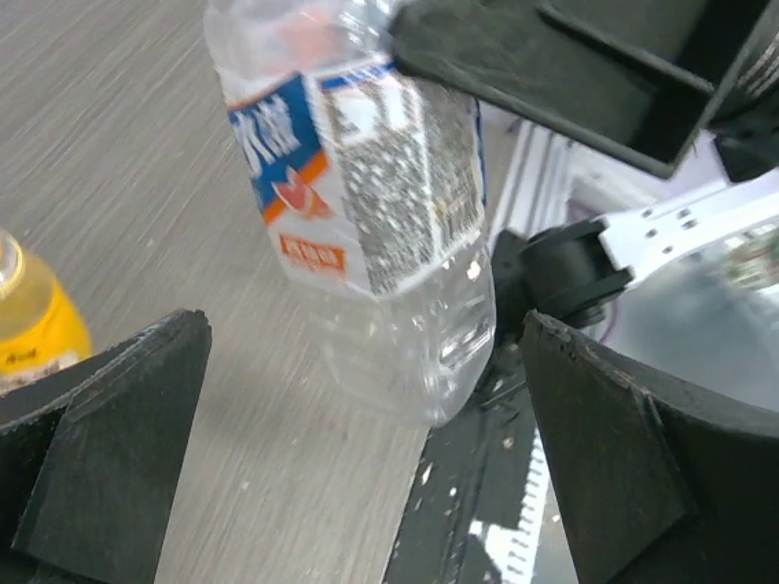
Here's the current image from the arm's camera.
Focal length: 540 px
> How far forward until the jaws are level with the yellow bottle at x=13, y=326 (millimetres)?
46 mm.
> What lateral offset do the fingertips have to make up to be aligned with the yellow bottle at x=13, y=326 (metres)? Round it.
0.16 m to the left.
